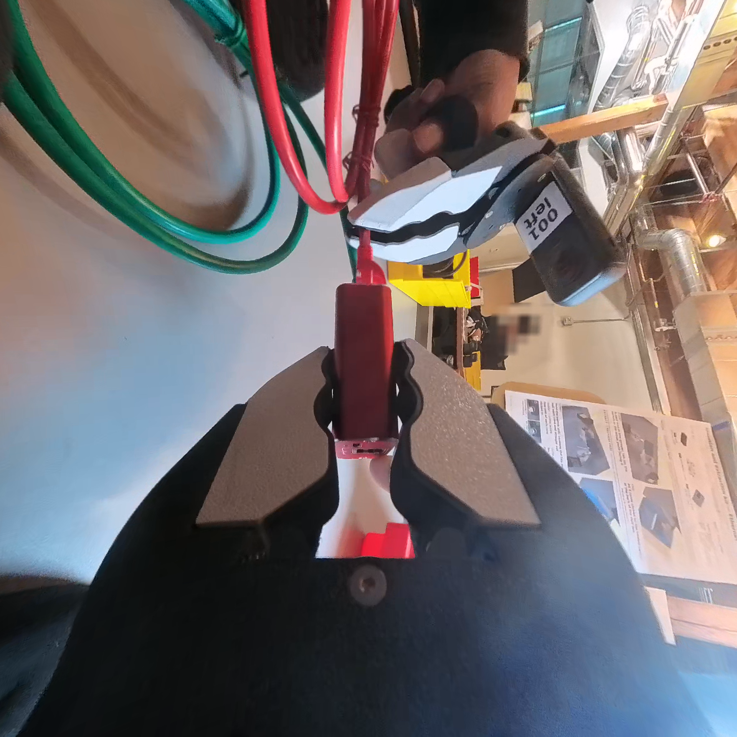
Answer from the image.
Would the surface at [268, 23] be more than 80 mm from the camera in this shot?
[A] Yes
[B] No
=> [A]
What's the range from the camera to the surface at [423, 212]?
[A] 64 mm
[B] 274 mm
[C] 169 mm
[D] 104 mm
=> [C]
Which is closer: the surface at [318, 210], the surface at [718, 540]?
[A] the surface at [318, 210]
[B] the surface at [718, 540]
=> [A]
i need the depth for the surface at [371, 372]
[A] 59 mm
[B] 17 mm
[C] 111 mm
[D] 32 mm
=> [C]
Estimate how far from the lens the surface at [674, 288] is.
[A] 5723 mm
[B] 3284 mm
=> [B]
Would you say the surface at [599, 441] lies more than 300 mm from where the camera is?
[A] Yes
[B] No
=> [A]
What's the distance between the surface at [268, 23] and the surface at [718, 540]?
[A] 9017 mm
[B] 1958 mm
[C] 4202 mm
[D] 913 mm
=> [D]
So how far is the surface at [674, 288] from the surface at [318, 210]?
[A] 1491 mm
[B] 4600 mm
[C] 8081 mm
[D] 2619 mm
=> [B]
